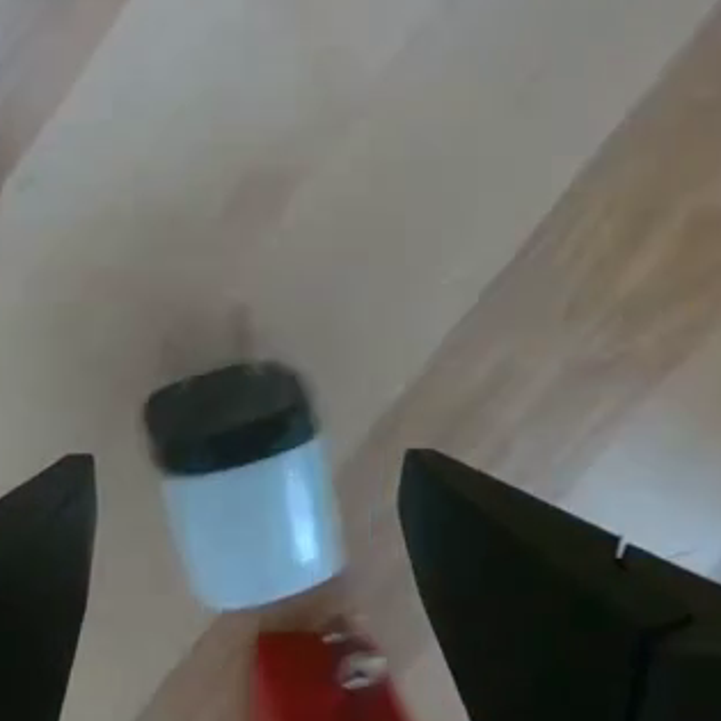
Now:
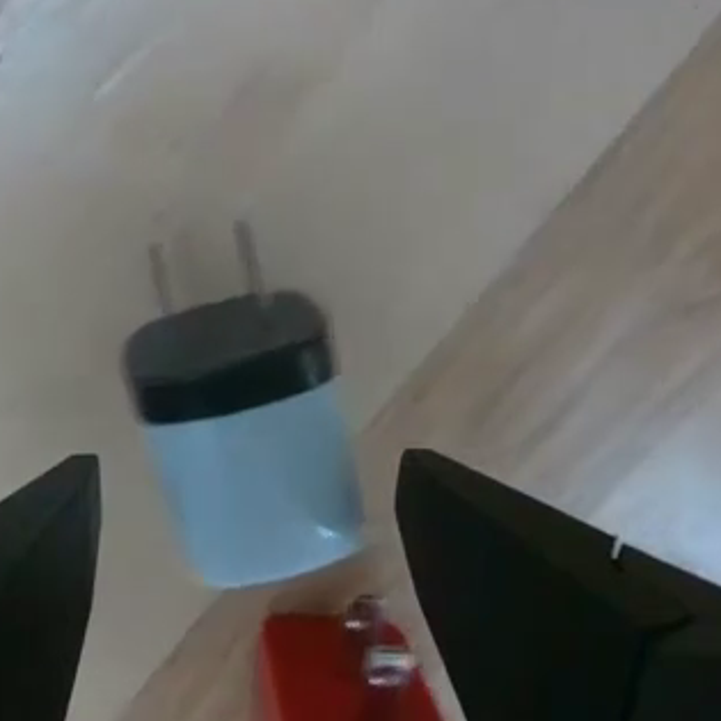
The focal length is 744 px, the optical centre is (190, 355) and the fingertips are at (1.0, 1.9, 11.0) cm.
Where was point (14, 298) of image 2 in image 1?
[46, 372]
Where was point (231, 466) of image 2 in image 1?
[232, 508]
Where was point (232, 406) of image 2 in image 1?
[235, 458]
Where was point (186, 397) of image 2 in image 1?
[198, 449]
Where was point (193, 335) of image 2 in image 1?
[201, 400]
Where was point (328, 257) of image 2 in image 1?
[309, 334]
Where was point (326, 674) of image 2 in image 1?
[308, 681]
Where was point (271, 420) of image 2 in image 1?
[264, 469]
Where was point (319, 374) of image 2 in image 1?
[304, 431]
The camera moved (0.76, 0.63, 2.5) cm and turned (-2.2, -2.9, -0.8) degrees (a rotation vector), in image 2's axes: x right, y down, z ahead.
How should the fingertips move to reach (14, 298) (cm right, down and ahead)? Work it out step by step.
Match in image 1: (46, 372)
Lens distortion: small
Corrected for the turn = (46, 372) rotated by (2.2, 2.9, 0.8) degrees = (85, 342)
Shift in x = 85 - 14 = 71 px
Pixels from centre = 85 - 190 = -105 px
Depth = (focal length * move right - pixels from centre * move ahead) / shift = (744 * 0.76 - (-105) * 2.5) / 71 = (565.44 - (-262.5)) / 71 = 827.94 / 71 = 11.7 cm
Right of the camera = (x - centre x) * depth / focal length = (14 - 190) * 11.7 / 744 = -2.8 cm
Down from the camera = (y - centre y) * depth / focal length = (298 - 355) * 11.7 / 744 = -0.9 cm
From the fingertips = (right, down, depth) - fingertips = (-2.8, -0.9, 11.7) - (1.0, 1.9, 11.0) = (-3.8, -2.8, 0.7) cm
Is that point where the fingertips would close? no
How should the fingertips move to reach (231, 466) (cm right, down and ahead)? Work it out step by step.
Match in image 1: (232, 508)
Lens distortion: small
Corrected for the turn = (232, 508) rotated by (2.2, 2.9, 0.8) degrees = (268, 480)
Shift in x = 268 - 231 = 37 px
Pixels from centre = 268 - 190 = 78 px
Depth = (focal length * move right - pixels from centre * move ahead) / shift = (744 * 0.76 - 78 * 2.5) / 37 = (565.44 - 195) / 37 = 370.44 / 37 = 10.0 cm
Right of the camera = (x - centre x) * depth / focal length = (231 - 190) * 10.0 / 744 = 0.6 cm
Down from the camera = (y - centre y) * depth / focal length = (466 - 355) * 10.0 / 744 = 1.5 cm
From the fingertips = (right, down, depth) - fingertips = (0.6, 1.5, 10.0) - (1.0, 1.9, 11.0) = (-0.4, -0.4, -1.0) cm
Is that point where the fingertips would close? yes
